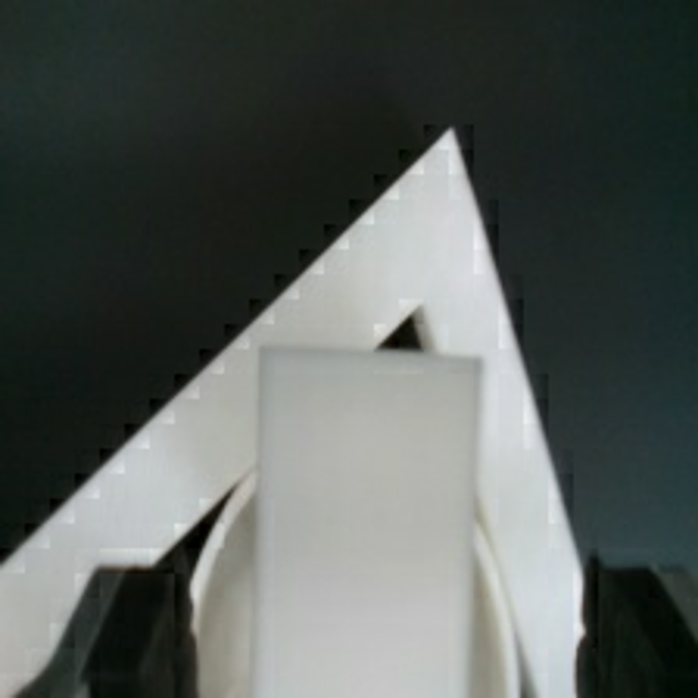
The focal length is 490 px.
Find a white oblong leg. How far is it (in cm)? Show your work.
Location: (369, 500)
Endpoints: (255, 523), (473, 526)
Size in the image = √((473 − 255)² + (526 − 523)²) = 218 px
Real size ≈ 4.5 cm
Distance from the camera = focal length × real size ÷ size in the image = 490 × 4.5 ÷ 218 = 10.1 cm
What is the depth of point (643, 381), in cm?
17.3
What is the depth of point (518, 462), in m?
0.141
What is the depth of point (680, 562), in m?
0.176
